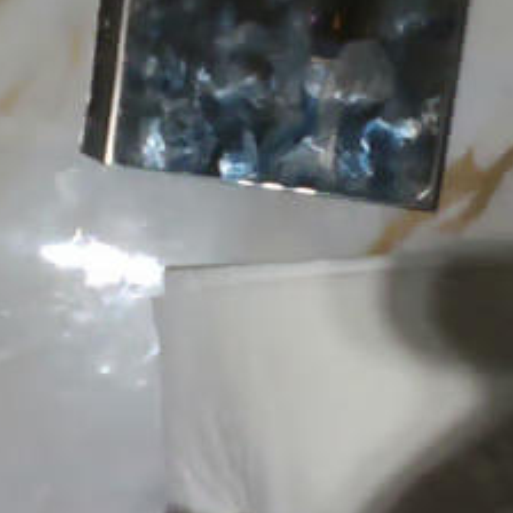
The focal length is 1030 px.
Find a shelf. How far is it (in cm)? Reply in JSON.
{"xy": [278, 46], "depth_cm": 28.8}
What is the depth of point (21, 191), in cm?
29.9
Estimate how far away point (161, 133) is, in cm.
29.4
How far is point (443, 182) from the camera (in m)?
0.29
